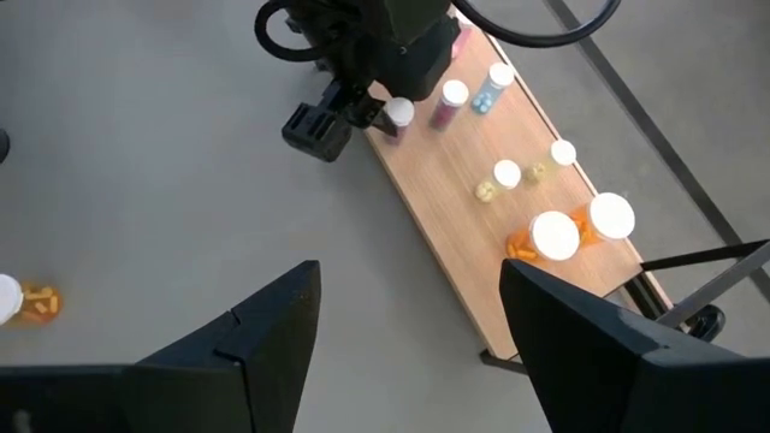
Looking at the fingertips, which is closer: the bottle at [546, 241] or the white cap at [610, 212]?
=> The bottle is the closer one.
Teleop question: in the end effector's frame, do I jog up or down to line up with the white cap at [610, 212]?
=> Move the gripper down.
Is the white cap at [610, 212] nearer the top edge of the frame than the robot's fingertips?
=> Yes.
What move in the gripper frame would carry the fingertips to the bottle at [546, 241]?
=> Go 5.3 inches to the right, 3.4 inches down and 8.8 inches forward.
